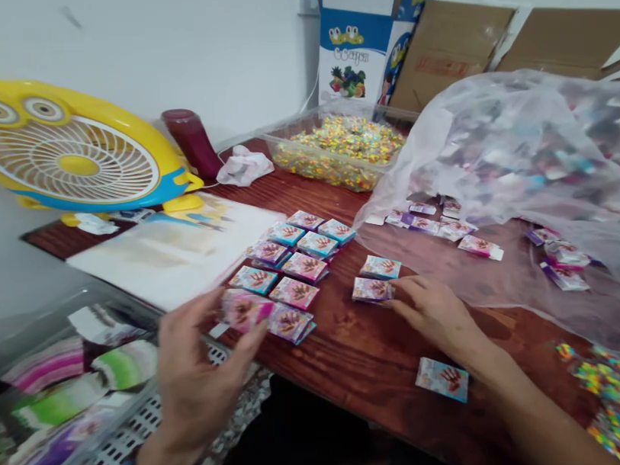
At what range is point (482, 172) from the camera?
0.51 meters

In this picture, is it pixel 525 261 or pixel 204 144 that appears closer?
pixel 525 261

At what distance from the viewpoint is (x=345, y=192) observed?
584 millimetres

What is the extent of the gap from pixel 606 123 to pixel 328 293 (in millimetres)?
758

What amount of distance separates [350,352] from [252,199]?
1.461 ft

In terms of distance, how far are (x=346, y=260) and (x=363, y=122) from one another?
2.043ft

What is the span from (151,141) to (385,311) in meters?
0.52

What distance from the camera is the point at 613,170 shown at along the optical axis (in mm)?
382

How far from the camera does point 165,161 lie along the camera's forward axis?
17.87 inches

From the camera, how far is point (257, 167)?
560 mm

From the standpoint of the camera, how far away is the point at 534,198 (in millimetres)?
479

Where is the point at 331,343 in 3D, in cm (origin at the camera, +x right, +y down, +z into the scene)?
(3.3, 20.7, 34.0)

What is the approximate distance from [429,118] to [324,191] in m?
0.31

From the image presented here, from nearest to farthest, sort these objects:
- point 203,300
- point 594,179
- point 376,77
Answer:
1. point 203,300
2. point 594,179
3. point 376,77

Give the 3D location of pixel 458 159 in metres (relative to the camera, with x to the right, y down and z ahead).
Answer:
(0.376, -0.245, 0.547)

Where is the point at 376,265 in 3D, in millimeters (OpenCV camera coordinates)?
(115, 73, 389)

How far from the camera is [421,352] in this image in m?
0.32

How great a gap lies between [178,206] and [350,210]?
36.3 cm

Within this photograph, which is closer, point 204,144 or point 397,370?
point 397,370

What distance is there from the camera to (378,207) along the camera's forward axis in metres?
0.41

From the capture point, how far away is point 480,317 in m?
0.35

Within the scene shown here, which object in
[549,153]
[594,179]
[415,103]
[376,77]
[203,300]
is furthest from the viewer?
[415,103]

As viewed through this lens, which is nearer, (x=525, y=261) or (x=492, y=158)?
(x=525, y=261)
